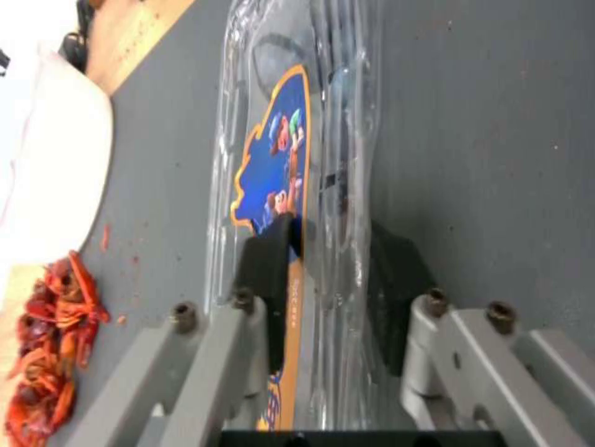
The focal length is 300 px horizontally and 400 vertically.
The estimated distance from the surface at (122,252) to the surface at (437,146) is 32cm.
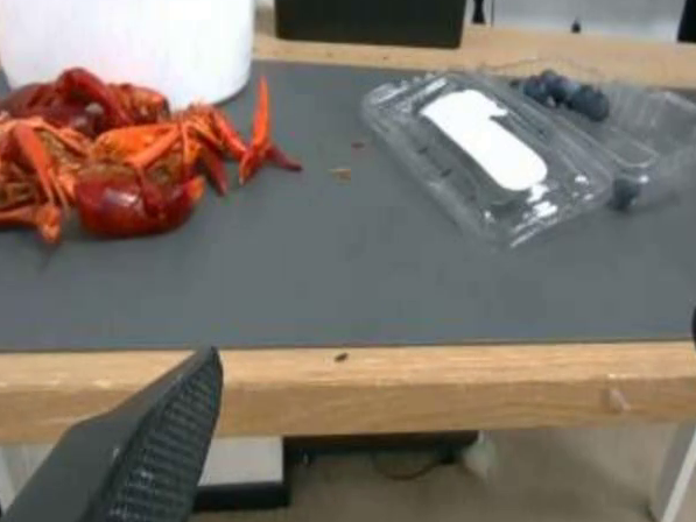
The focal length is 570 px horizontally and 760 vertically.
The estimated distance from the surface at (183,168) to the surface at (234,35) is 17cm.
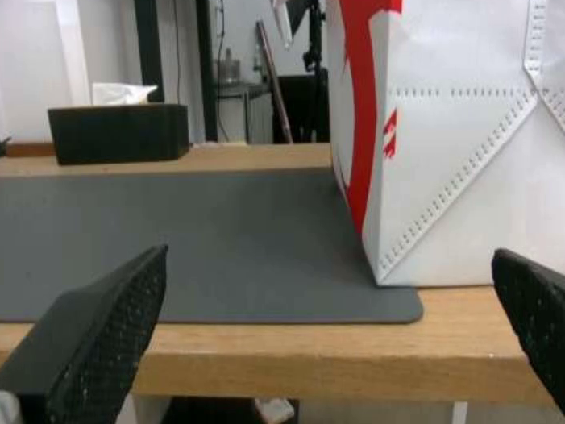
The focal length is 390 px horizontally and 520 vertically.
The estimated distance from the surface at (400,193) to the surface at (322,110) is 201cm.
